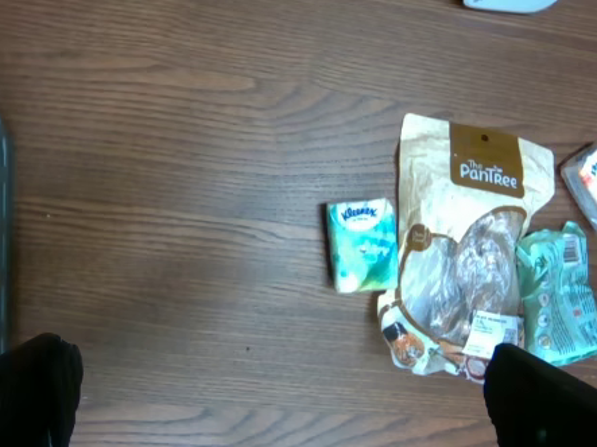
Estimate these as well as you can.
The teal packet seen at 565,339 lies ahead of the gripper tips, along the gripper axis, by 224 mm.
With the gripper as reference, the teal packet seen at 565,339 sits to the right.
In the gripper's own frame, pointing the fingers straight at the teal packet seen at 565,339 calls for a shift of 255 mm right and 205 mm down.
